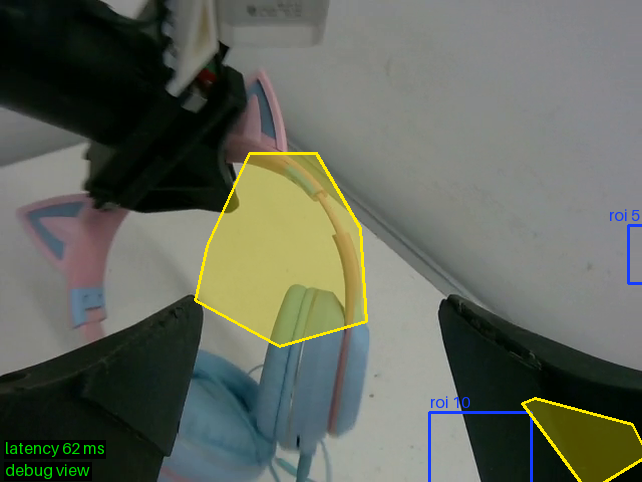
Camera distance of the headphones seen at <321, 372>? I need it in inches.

8.0

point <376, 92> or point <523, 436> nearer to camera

point <523, 436>

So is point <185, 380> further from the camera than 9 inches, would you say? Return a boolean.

False

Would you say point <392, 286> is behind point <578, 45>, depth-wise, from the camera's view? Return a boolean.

True

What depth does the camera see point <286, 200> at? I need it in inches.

25.2

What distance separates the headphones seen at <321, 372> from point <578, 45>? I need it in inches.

17.7

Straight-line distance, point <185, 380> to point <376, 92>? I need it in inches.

22.7

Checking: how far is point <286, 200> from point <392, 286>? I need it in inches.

8.6

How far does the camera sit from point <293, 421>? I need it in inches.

7.9

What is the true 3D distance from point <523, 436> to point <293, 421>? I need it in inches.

5.4

